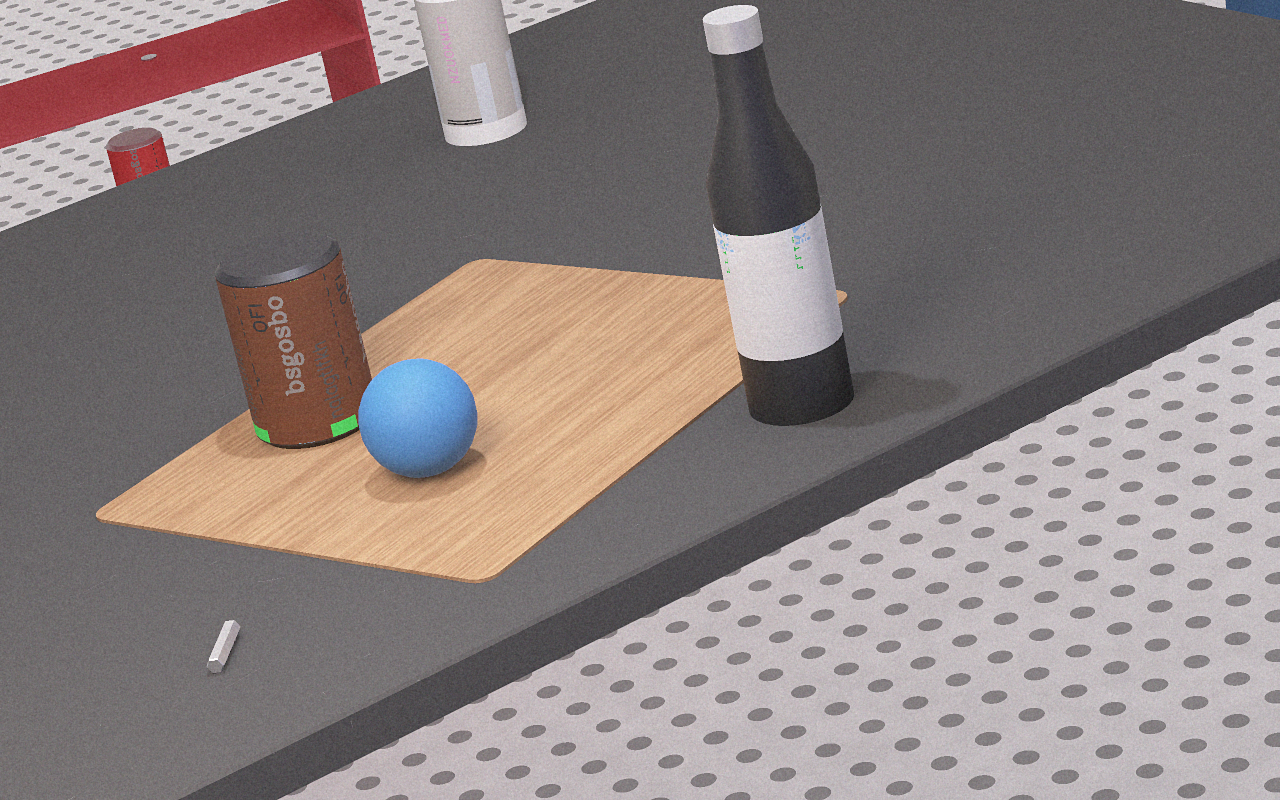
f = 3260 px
Q: distance between the bottle at column 771, row 238 and the ball at column 417, row 418 (feet)? Answer in JSON.
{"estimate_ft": 0.7}
what depth is the can at column 295, row 338 at
I need it in feet. Answer in JSON.
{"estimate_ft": 6.1}
So how far is the can at column 295, row 338 from point column 742, row 331 (feet)? Answer in JSON.
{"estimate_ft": 0.9}
How far does point column 411, row 616 lie from the point of view of this shot (feet)? Answer in JSON.
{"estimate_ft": 5.5}
I'd like the distance from the camera to the ball at column 417, row 418. I need it in feet. Answer in JSON.
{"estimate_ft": 5.9}
Give an estimate of the distance between point column 263, row 413 and point column 353, row 75. I need it in feet. Answer in JSON.
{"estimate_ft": 6.5}
Which lies at a shorter distance from the camera: point column 105, row 82 or point column 263, row 413? Answer in JSON.
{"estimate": "point column 263, row 413"}
